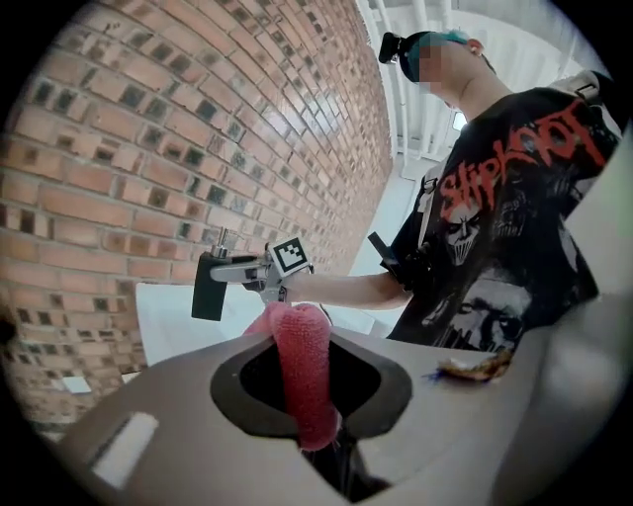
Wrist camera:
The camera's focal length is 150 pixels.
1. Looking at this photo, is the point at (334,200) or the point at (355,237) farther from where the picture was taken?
The point at (355,237), it's more distant.
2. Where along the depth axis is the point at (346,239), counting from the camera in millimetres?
1343mm from the camera.
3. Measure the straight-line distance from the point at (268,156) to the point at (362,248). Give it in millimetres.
They're about 1625mm apart.
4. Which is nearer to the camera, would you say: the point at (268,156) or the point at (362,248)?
I'd say the point at (268,156).
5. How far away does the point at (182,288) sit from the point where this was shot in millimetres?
Around 353mm.
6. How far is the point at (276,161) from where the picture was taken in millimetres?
Depth: 469mm.
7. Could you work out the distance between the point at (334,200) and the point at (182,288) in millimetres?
Roughly 858mm.
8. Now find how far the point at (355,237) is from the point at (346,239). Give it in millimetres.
231mm or so.
